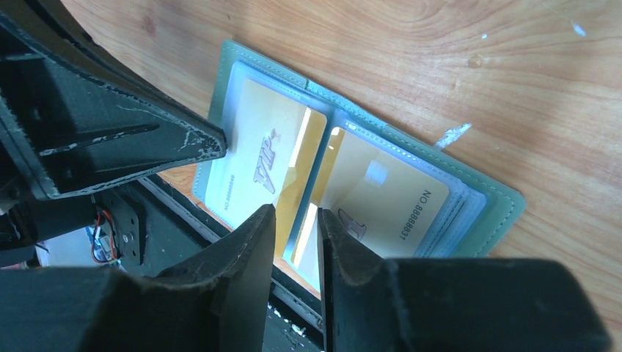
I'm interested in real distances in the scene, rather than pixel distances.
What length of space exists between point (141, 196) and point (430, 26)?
28.0 centimetres

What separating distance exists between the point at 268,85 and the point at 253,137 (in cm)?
2.9

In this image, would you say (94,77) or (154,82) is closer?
(94,77)

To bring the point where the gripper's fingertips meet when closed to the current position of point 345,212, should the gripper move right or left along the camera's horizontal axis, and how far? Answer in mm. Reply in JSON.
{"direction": "right", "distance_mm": 23}

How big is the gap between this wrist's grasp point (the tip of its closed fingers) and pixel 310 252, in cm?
2.8

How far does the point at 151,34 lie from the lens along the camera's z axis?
220mm

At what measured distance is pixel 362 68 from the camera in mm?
135

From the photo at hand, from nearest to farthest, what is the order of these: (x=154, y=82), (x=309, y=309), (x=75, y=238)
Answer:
1. (x=309, y=309)
2. (x=154, y=82)
3. (x=75, y=238)

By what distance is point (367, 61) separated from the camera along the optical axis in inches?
5.21

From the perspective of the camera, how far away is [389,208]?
13.1 centimetres

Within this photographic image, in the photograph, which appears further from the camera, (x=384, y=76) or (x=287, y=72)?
(x=287, y=72)

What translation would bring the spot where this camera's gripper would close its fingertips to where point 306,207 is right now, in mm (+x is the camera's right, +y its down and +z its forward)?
(6, -1, 8)

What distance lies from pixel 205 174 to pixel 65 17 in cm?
10.4

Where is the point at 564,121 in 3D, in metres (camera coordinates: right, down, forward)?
(0.082, -0.017, 0.099)

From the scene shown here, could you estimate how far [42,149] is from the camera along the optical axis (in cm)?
13.7

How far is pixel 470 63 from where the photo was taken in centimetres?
11.1

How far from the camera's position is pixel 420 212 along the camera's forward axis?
0.409ft

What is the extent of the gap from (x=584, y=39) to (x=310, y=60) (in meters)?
0.099

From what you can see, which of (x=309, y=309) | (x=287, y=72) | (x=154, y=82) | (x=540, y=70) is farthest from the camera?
(x=154, y=82)

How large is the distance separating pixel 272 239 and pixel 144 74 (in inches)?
7.07

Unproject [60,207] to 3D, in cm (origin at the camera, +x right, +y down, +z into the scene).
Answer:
(-23.9, 3.3, 30.2)

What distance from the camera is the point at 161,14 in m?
0.207

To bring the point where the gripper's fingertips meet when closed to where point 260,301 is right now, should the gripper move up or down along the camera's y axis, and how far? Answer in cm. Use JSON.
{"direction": "down", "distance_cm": 2.5}

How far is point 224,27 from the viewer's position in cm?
17.7

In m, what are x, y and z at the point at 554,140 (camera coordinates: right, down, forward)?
(0.081, -0.011, 0.102)

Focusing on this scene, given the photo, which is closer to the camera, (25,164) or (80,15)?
(25,164)

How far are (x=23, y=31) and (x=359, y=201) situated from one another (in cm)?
14.5
